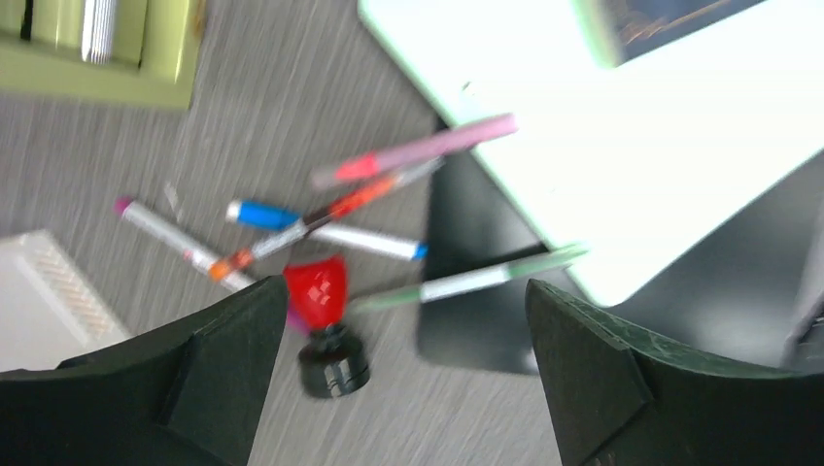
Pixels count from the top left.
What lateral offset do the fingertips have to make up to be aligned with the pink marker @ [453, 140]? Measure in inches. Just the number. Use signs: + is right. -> 1
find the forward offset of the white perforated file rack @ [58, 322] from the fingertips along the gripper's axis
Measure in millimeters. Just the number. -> 32
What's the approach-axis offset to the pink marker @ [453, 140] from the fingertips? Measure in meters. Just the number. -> 0.09
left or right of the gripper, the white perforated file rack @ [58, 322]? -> left
